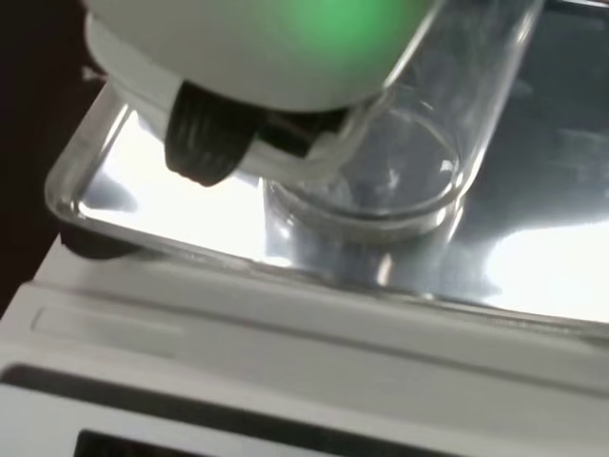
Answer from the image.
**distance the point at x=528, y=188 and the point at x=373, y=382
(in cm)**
Around 7.4 centimeters.

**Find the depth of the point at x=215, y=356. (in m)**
Approximately 0.150 meters.

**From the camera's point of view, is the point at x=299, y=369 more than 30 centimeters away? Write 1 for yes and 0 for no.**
0

